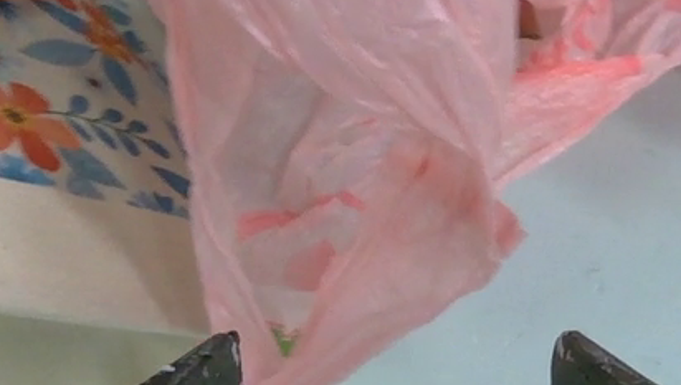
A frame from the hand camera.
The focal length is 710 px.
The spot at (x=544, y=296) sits 28.1 centimeters from the camera.
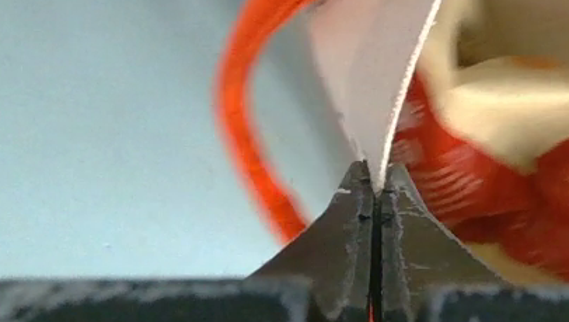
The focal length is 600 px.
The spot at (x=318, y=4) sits 14.2 centimeters from the camera.
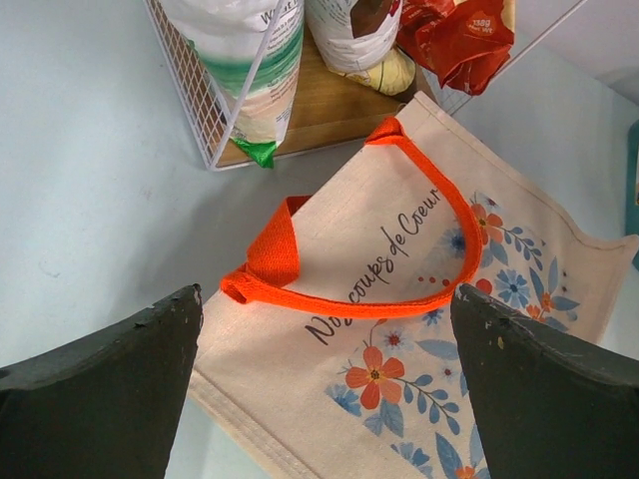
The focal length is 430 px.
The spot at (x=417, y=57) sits 42.2 centimeters from the camera.
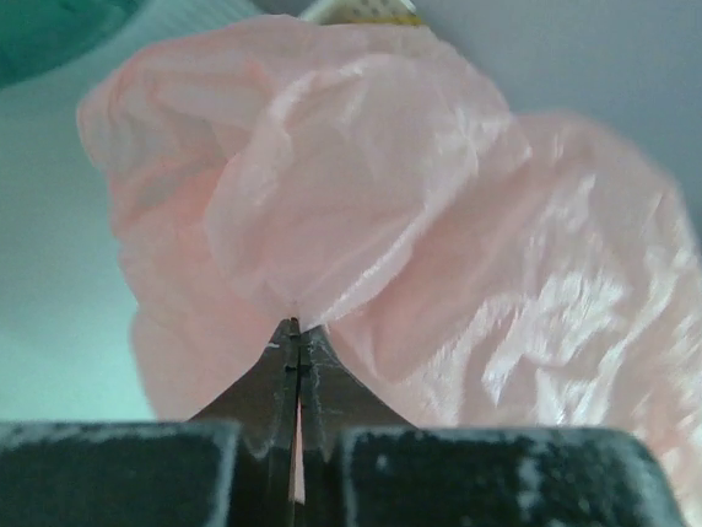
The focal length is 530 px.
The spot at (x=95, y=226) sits 37.7 centimeters from the camera.
